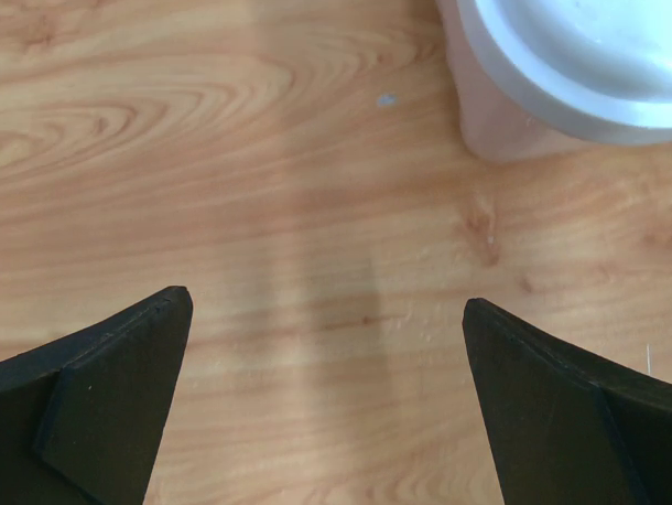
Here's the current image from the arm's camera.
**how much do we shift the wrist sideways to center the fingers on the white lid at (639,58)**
Right 0.051 meters

